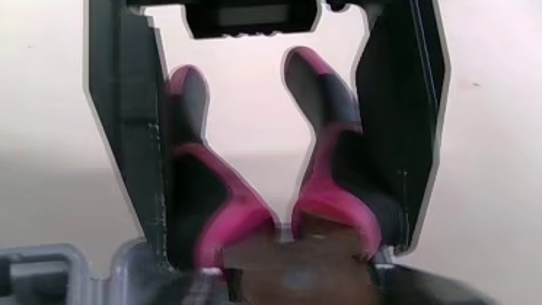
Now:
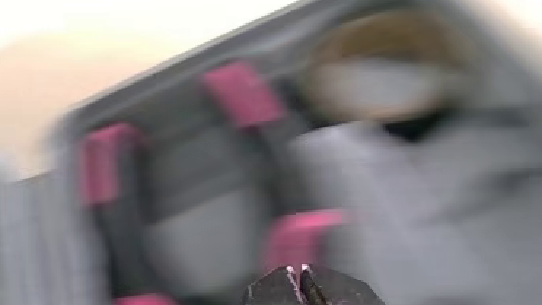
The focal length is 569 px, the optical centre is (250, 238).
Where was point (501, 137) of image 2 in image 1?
out of view
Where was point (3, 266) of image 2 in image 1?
out of view
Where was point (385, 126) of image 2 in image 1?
out of view
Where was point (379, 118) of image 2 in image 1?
out of view
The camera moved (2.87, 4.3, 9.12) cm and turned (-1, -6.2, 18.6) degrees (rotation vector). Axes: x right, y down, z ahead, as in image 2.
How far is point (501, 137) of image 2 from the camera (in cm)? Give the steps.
Match in image 1: out of view, so can't triangulate
Estimated depth ≈ 12.8 cm
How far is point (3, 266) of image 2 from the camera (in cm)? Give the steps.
Match in image 1: out of view, so can't triangulate
Estimated depth ≈ 13.4 cm
